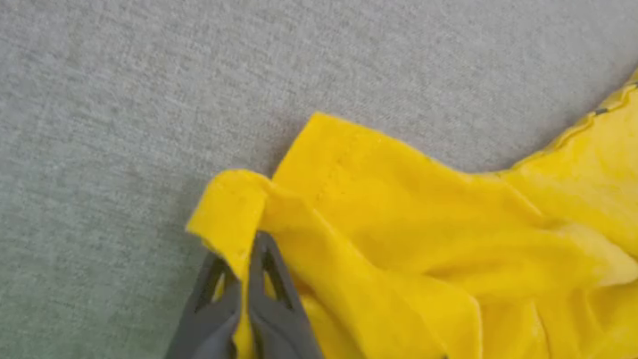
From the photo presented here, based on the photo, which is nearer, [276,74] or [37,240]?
[37,240]

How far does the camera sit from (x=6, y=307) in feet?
0.268

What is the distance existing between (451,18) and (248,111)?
95mm

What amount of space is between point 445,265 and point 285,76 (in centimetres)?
7.0

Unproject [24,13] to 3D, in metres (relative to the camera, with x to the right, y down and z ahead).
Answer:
(-0.069, -0.040, 0.093)

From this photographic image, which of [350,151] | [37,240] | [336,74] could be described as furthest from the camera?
[336,74]

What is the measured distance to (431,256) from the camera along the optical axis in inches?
4.85

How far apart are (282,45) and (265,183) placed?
2.02 inches

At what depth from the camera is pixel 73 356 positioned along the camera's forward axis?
0.289 feet

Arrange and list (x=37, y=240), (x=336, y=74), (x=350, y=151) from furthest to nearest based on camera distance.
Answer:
(x=336, y=74) → (x=350, y=151) → (x=37, y=240)

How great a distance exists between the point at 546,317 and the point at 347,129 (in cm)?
10.1

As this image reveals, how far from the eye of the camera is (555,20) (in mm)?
217

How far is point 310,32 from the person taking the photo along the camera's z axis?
0.138m

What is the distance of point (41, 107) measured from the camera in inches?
3.63

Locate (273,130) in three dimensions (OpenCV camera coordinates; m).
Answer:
(-0.013, -0.014, 0.125)

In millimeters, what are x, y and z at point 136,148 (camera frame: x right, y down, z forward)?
(-45, -8, 103)

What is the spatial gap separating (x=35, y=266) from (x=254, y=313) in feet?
0.174

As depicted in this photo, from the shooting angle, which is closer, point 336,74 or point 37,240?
point 37,240

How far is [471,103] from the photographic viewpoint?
17.4cm

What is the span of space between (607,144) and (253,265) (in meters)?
0.177

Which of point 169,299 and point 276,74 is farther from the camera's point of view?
point 276,74

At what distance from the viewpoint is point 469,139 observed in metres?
0.170

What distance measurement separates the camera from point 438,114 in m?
0.163
